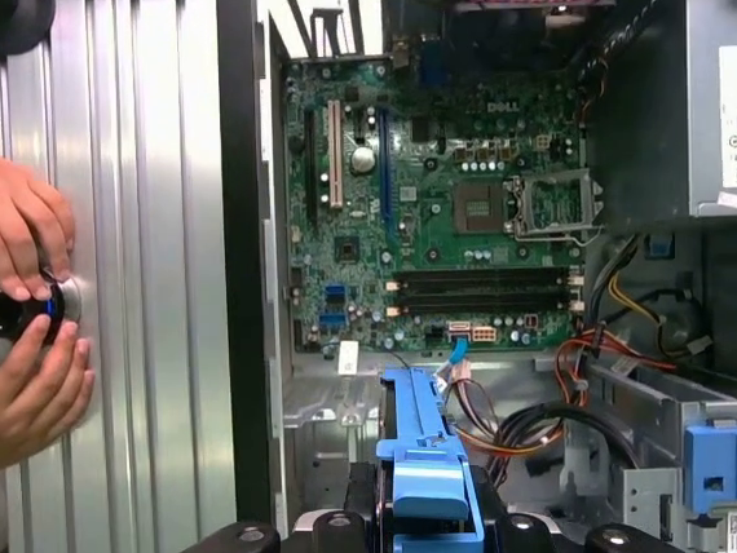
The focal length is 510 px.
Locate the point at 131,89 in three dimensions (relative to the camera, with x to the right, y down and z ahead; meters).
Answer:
(-0.207, -0.163, 0.454)

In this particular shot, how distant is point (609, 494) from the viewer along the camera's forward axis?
0.38m

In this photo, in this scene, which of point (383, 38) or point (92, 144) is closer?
point (383, 38)

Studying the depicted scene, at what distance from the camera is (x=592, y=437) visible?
0.38 metres

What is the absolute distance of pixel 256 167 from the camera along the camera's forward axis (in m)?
0.28

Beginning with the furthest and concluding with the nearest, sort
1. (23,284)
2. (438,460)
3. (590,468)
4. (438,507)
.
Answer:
1. (23,284)
2. (590,468)
3. (438,460)
4. (438,507)

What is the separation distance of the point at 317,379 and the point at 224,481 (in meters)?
0.14

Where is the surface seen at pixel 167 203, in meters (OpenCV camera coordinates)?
(-0.176, -0.064, 0.456)

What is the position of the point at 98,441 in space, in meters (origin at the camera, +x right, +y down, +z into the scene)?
(-0.243, 0.148, 0.460)

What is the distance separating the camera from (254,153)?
10.86 inches

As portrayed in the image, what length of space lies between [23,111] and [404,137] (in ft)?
1.10

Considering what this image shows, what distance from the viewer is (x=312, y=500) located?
444mm

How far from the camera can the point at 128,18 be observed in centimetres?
45.3

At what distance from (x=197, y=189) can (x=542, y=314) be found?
31.6 cm

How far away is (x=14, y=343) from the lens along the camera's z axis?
16.53 inches

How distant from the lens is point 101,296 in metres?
0.46

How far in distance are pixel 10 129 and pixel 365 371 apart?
37.6cm

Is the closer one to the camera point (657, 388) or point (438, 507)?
point (438, 507)

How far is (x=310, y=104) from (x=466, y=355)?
0.25m

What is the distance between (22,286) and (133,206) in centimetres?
10.8

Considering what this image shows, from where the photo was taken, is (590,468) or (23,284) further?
(23,284)

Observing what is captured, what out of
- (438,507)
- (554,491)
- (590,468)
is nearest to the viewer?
(438,507)

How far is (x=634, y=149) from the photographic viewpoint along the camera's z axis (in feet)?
1.12
